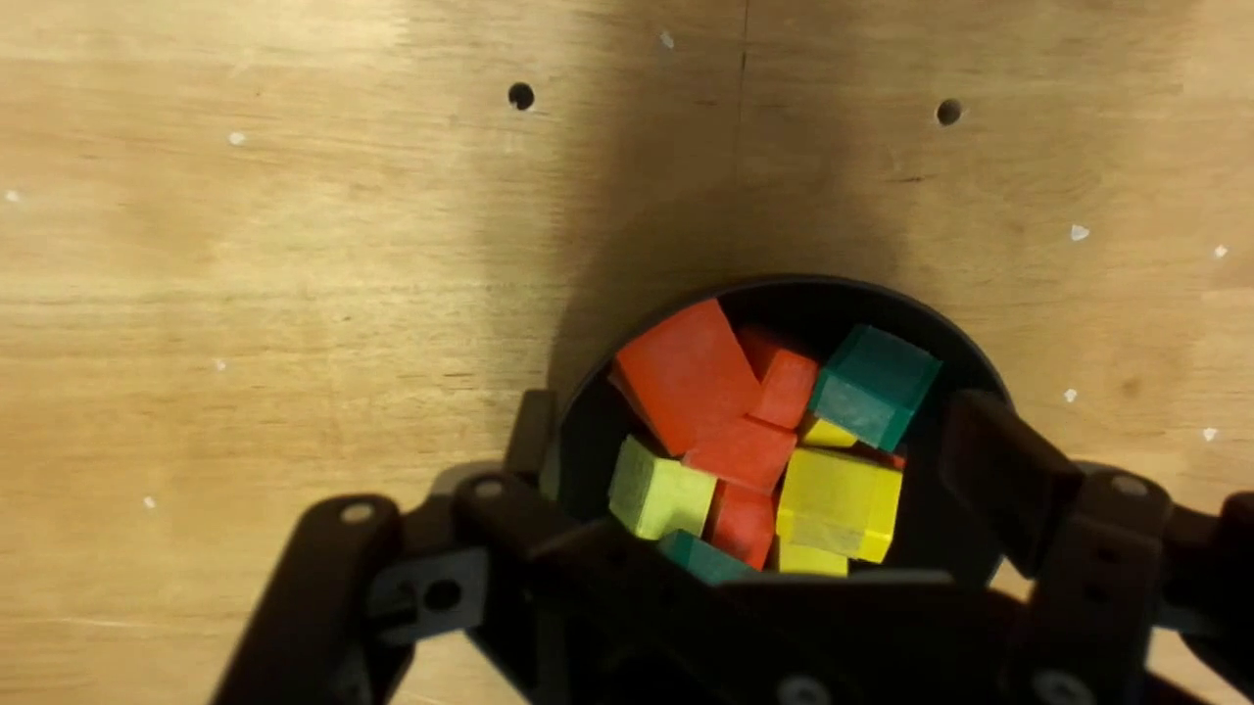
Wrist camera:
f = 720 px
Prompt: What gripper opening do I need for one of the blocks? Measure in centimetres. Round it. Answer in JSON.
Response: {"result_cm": 4}

